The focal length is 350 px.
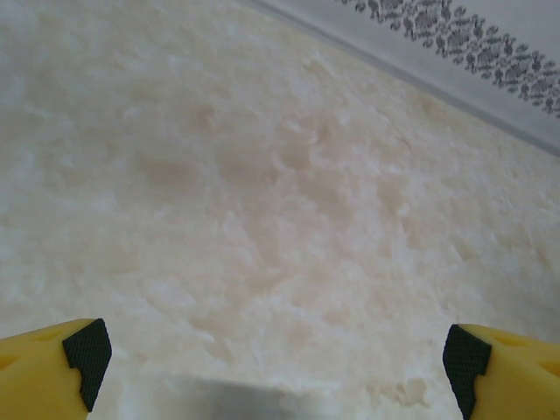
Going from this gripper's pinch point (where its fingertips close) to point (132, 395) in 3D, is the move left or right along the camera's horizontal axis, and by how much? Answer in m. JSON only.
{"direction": "left", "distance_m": 0.108}

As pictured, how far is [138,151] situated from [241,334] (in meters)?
0.194

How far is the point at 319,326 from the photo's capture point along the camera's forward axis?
13.18 inches

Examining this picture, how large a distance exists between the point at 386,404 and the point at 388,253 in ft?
0.514

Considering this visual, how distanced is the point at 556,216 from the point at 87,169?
68.1cm

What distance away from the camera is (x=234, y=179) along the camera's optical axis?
35.4 centimetres

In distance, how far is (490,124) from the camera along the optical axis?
57.5cm

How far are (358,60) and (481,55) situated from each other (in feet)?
0.623

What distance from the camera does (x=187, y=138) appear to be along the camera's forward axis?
34.9 cm

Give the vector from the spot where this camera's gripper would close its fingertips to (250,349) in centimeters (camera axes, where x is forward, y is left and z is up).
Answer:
(20.9, 2.2, -8.6)

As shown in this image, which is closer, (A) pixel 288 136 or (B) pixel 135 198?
(B) pixel 135 198

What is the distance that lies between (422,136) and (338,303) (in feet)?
0.948

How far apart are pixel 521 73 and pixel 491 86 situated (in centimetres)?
4.2

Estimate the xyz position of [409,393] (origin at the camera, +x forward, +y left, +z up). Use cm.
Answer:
(34.7, -13.7, -18.4)

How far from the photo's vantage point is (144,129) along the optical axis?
1.098ft

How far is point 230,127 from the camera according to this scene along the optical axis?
373mm

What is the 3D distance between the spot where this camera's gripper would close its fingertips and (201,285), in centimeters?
22.3

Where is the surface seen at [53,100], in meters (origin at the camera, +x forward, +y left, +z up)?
(0.310, 0.201, 0.103)

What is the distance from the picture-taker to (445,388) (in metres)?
0.366

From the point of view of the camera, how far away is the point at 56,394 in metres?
0.074

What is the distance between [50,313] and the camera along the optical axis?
25.5 centimetres

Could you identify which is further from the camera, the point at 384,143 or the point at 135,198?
the point at 384,143

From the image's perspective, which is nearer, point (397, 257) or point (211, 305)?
point (211, 305)

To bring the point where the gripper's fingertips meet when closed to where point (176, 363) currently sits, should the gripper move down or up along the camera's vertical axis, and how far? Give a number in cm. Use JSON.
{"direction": "down", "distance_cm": 8.7}

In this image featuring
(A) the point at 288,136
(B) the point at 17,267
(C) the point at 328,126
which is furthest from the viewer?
(C) the point at 328,126

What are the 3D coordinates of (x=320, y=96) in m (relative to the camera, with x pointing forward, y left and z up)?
(0.441, -0.060, 0.149)

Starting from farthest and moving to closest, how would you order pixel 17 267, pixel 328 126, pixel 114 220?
pixel 328 126, pixel 114 220, pixel 17 267
